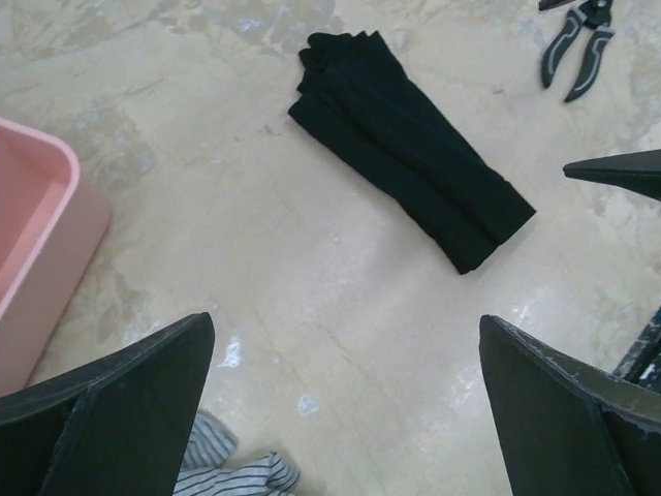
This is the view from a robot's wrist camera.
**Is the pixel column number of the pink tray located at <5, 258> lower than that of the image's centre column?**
Yes.

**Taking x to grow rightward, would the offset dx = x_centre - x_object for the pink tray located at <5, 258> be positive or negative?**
Positive.

